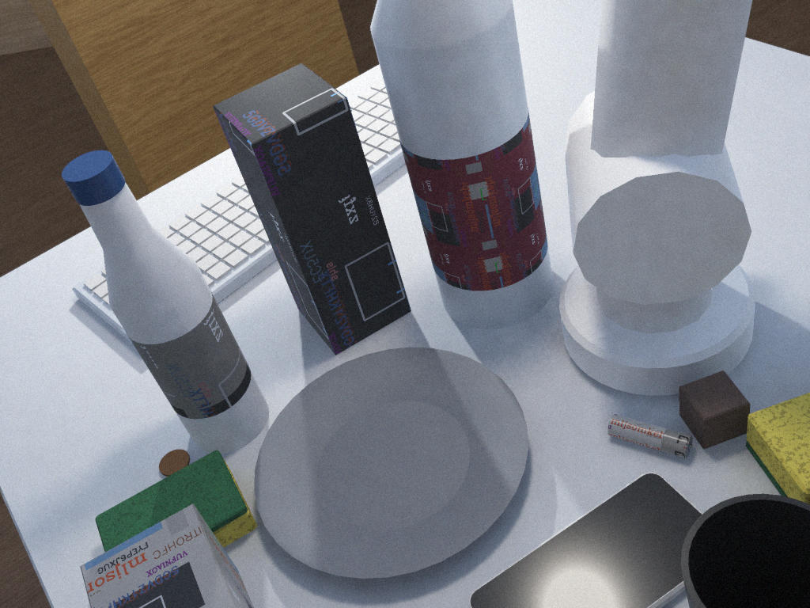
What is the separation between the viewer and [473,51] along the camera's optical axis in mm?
508

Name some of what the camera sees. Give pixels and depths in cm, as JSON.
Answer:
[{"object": "coin", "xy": [174, 461], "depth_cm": 63.1}, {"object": "battery", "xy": [650, 435], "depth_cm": 54.4}]

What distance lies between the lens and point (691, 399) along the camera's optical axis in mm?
536

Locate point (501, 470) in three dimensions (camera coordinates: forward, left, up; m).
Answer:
(0.550, -0.060, -0.104)

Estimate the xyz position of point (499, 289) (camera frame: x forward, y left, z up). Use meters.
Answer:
(0.631, -0.068, 0.011)

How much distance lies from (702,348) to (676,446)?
0.217ft

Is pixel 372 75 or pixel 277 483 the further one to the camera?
pixel 372 75

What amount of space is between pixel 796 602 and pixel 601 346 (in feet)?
0.665

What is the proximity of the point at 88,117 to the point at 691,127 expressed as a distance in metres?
3.032

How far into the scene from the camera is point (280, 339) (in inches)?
27.69

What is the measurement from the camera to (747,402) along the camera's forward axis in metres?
0.525

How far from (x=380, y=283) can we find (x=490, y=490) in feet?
0.623

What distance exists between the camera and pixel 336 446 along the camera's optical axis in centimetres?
60.5

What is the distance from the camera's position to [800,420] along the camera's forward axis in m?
0.507

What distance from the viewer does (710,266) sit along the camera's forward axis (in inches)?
20.10

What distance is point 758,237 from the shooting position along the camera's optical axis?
0.666 m

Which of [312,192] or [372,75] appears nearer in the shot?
[312,192]

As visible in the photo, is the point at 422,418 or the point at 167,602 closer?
the point at 167,602
